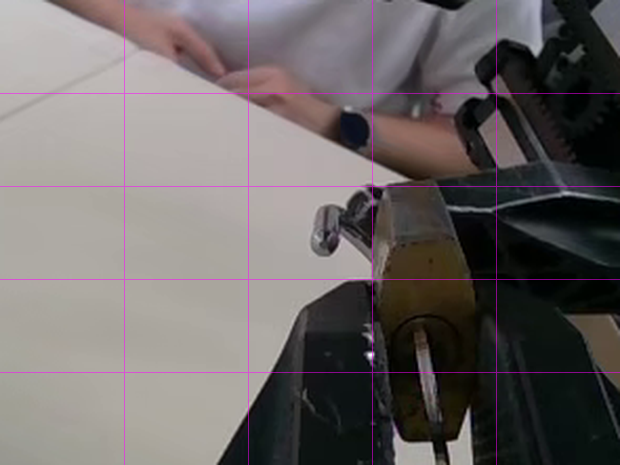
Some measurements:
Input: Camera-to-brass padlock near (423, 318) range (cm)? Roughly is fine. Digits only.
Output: 9
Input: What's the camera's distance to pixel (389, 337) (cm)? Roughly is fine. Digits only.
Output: 9
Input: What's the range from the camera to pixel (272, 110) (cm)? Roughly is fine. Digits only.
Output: 76
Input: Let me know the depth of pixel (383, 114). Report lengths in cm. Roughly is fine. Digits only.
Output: 85
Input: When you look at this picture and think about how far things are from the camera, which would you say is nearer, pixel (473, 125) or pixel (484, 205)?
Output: pixel (484, 205)
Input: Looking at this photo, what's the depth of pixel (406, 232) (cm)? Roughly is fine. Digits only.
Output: 10
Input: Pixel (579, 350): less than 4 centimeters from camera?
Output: No
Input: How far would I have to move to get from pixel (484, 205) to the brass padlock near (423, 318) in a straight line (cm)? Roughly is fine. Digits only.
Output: 3
